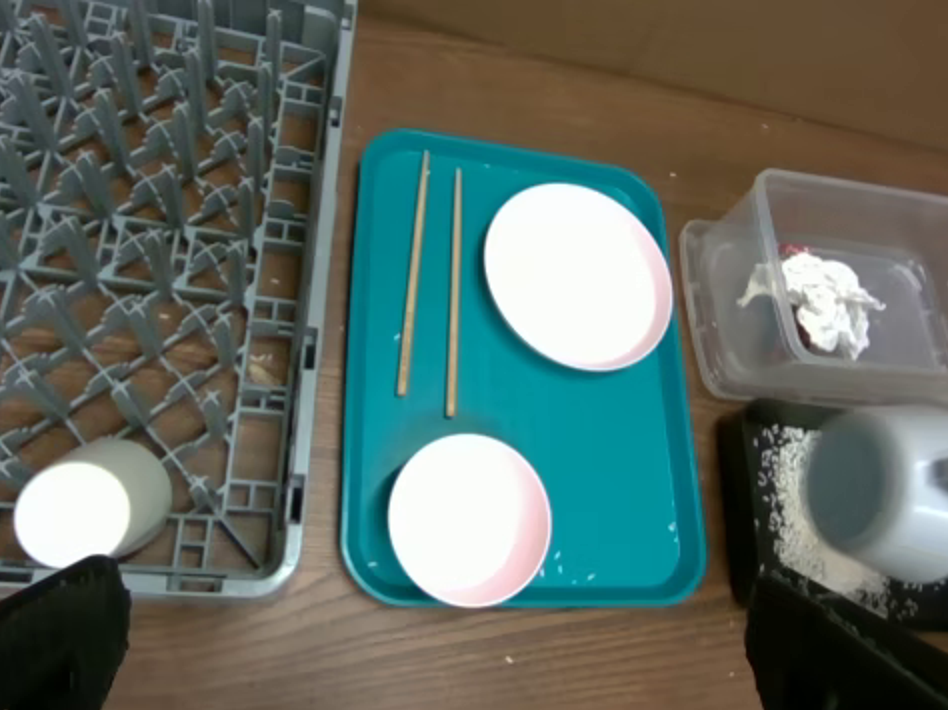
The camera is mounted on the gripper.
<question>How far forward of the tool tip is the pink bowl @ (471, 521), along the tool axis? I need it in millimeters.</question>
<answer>The axial distance from the jaws to the pink bowl @ (471, 521) is 308 mm.</answer>
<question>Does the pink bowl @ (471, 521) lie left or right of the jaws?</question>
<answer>To center on the pink bowl @ (471, 521), the arm must translate right.</answer>
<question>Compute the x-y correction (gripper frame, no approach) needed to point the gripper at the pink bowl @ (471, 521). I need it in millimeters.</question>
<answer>Aligning the claw with the pink bowl @ (471, 521) in the gripper's own frame takes 23 mm right and 245 mm down.</answer>
